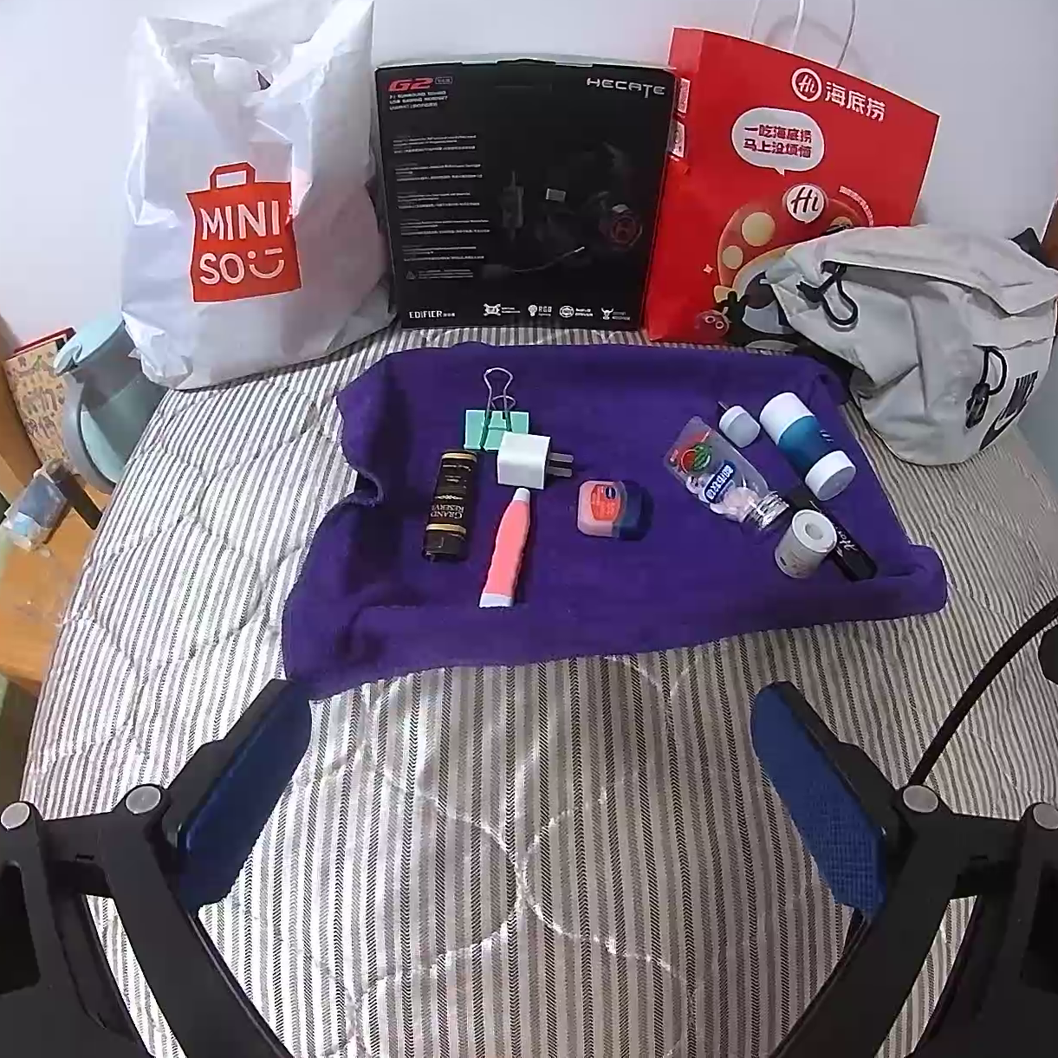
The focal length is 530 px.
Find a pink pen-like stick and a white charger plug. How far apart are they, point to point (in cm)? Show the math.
Pink pen-like stick: pixel (508, 548), depth ≈ 28.8 cm
White charger plug: pixel (528, 461), depth ≈ 30.8 cm
Offset in the image plane ≈ 5.1 cm
Depth offset = 30.8 - 28.8 = 2.0 cm
Straight-line distance = √(offset in the image plane² + depth offset²) = √(5.1² + 2.0²) = 5.5 cm
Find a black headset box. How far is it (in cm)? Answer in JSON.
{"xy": [523, 201], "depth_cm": 34.4}
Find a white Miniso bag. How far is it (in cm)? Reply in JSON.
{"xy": [237, 218], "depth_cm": 27.0}
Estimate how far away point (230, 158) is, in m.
0.243
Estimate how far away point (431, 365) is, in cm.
35.7
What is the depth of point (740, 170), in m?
0.299
